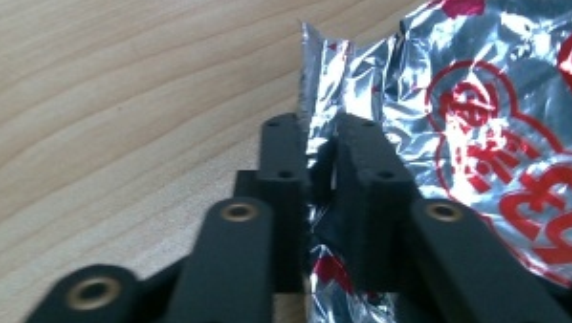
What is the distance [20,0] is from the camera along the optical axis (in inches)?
5.96

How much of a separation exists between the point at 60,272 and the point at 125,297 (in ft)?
0.188

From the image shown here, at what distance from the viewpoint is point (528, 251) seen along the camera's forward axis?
8.6 centimetres

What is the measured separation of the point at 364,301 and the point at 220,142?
0.060 meters

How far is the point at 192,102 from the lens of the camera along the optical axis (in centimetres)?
12.7

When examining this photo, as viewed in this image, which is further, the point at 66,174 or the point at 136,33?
the point at 136,33

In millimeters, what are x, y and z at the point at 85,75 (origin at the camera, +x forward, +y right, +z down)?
(134, -65, -28)

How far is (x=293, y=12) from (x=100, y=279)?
0.112 metres

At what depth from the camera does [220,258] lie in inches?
2.48

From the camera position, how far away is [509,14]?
0.104m

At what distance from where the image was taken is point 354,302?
8.4cm

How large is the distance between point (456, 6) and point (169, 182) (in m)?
0.089

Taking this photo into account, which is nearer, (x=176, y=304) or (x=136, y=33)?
(x=176, y=304)

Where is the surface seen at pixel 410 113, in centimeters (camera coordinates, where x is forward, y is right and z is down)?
(10.1, 3.1, -1.2)

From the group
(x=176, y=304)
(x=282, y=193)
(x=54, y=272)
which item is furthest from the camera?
(x=54, y=272)

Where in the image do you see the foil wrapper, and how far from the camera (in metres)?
(546, 148), 0.095 metres

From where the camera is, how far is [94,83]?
0.132m

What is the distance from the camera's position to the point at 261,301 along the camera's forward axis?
5.5 cm
